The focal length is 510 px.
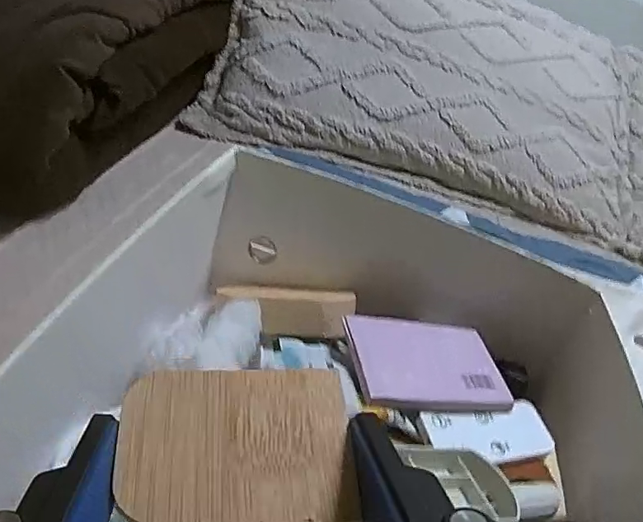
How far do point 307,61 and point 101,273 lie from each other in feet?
1.779

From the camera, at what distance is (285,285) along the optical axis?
0.350 meters

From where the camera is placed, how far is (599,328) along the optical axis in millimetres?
287

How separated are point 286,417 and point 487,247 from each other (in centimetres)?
23.3

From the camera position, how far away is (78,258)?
379mm

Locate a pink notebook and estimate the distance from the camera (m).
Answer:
[429,371], 0.270 m

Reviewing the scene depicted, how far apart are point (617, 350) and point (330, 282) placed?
0.192 metres

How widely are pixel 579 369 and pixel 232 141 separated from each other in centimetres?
49.2

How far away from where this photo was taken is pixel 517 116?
0.670 meters

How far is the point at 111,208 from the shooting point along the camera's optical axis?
1.467 feet

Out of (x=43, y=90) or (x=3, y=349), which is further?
(x=43, y=90)

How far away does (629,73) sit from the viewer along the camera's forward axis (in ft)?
2.452

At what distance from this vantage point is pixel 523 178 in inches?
26.18

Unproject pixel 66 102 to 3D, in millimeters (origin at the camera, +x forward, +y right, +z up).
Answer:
(362, -202, 134)

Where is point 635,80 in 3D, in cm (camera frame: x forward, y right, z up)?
(74.3, 57.7, 32.6)

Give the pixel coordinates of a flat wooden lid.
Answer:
(236, 458)

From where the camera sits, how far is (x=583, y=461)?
24.5cm

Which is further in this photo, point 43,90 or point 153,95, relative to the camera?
point 153,95
